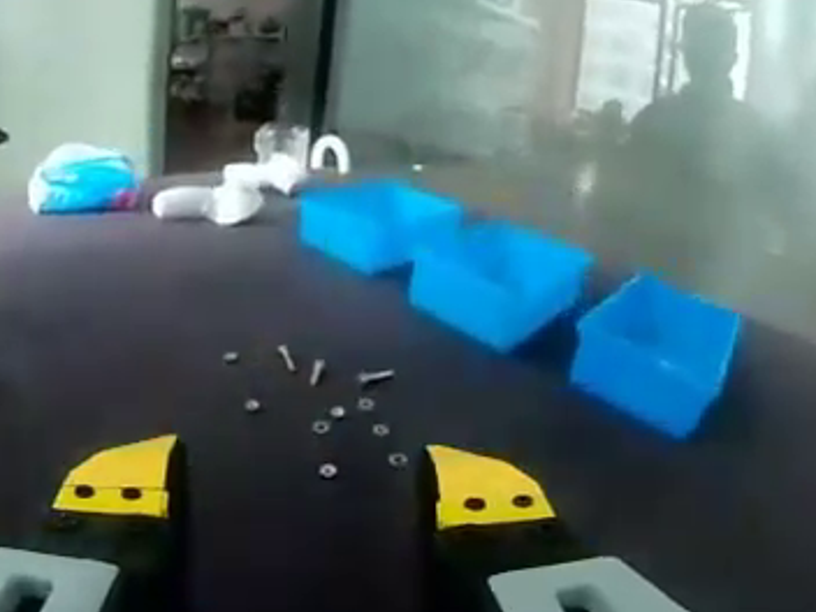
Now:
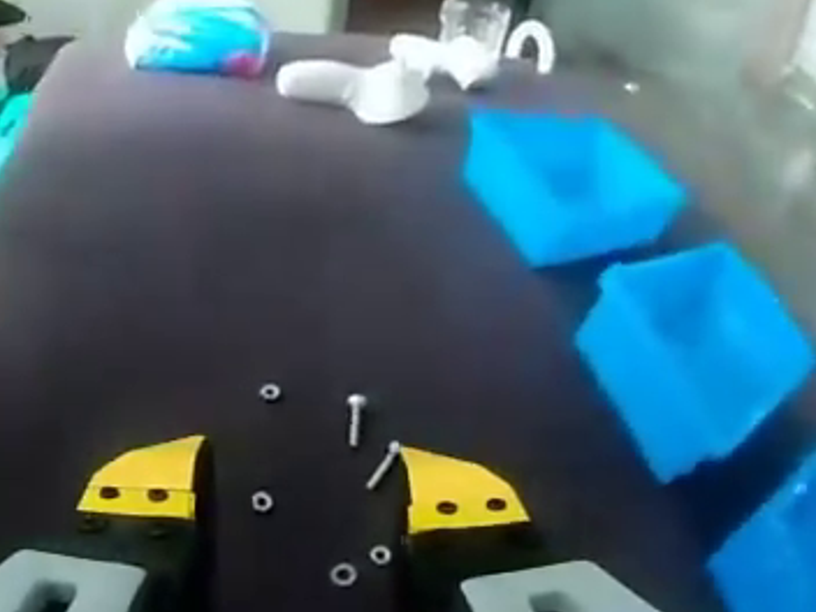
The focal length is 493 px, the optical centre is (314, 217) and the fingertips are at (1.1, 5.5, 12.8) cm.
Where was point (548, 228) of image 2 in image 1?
[370, 246]
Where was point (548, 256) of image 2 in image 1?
[374, 265]
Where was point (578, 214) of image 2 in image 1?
[386, 230]
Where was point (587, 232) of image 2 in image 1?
[397, 243]
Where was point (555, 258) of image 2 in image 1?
[380, 266]
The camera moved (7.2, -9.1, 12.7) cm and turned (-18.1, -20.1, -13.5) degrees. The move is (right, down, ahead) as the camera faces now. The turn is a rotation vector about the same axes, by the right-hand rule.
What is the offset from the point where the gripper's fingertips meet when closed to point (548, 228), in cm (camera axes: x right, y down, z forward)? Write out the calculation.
In image 1: (370, 246)
Lens distortion: significant, but it mostly cancels in the depth
Without the rotation = (370, 246) rotated by (18.1, 20.1, 13.5) degrees = (575, 119)
Parallax in y = 119 - 228 = -109 px
Pixels from centre = 119 - 217 = -98 px
Depth = (focal length * move down - pixels from centre * move ahead) / parallax = (493 * (-9.1) - (-98) * 12.7) / (-109) = (-4486.3 - (-1244.6)) / (-109) = -3241.7 / (-109) = 29.7 cm
Right of the camera ≈ 15.2 cm
Down from the camera ≈ 0.7 cm
From the fingertips = (right, down, depth) - fingertips = (15.2, 0.7, 29.7) - (1.1, 5.5, 12.8) = (14.1, -4.8, 16.9) cm
Between the fingers? no
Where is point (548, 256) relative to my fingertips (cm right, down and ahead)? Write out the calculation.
In image 1: (374, 265)
Lens distortion: significant, but it mostly cancels in the depth
Without the rotation = (374, 265) rotated by (18.1, 20.1, 13.5) degrees = (572, 141)
Parallax in y = 141 - 256 = -115 px
Pixels from centre = 141 - 217 = -76 px
Depth = (focal length * move down - pixels from centre * move ahead) / parallax = (493 * (-9.1) - (-76) * 12.7) / (-115) = (-4486.3 - (-965.2)) / (-115) = -3521.1 / (-115) = 30.6 cm
Right of the camera ≈ 15.8 cm
Down from the camera ≈ 2.6 cm
From the fingertips = (right, down, depth) - fingertips = (15.8, 2.6, 30.6) - (1.1, 5.5, 12.8) = (14.7, -2.9, 17.8) cm
Between the fingers? no
